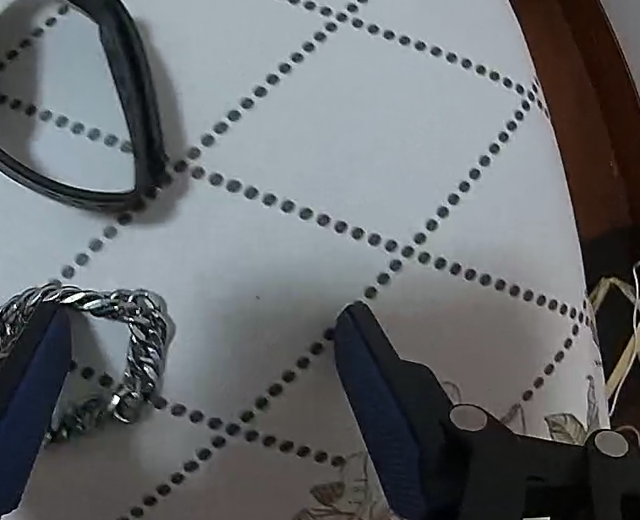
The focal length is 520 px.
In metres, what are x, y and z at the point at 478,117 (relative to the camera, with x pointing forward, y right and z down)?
(0.142, 0.047, -0.039)

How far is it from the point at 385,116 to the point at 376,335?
2.38 inches

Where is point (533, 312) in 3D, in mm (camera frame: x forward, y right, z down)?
(142, 62, 17)

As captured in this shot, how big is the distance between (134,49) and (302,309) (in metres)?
0.074

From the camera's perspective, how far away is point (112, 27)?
0.106m

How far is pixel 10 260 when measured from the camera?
4.46 inches

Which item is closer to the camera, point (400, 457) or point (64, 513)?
point (400, 457)

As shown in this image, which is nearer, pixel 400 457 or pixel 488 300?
pixel 400 457

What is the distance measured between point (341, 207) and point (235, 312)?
37 millimetres

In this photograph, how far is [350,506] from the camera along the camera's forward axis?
130mm

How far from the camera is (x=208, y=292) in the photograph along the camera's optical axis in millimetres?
124

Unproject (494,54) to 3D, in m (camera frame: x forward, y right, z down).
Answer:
(0.145, 0.056, -0.059)

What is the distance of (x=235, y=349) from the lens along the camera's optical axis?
4.92 inches

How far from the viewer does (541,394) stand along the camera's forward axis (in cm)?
14.2

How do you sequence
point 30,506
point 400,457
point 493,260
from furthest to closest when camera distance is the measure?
1. point 493,260
2. point 30,506
3. point 400,457

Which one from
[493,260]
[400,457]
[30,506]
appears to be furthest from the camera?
[493,260]

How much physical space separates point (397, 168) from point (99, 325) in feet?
0.281

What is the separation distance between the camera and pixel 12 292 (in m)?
0.113

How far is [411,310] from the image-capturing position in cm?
13.5

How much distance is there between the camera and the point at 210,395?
0.404ft

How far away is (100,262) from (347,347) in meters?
0.062

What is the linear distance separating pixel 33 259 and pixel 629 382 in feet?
2.297

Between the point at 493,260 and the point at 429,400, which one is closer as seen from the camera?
the point at 429,400
